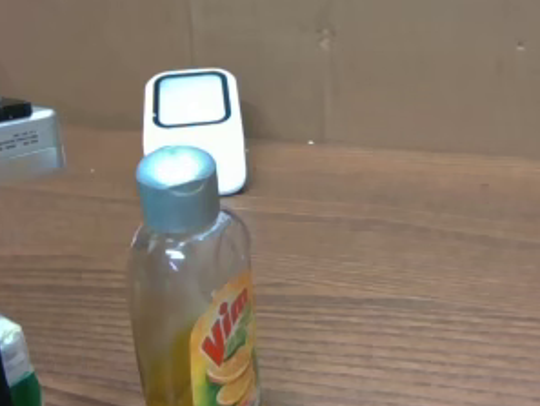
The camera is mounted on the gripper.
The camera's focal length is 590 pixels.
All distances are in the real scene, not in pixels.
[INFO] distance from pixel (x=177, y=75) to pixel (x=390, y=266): 295 mm
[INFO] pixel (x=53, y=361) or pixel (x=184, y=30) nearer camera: Pixel (x=53, y=361)
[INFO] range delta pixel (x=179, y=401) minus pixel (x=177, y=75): -331 mm
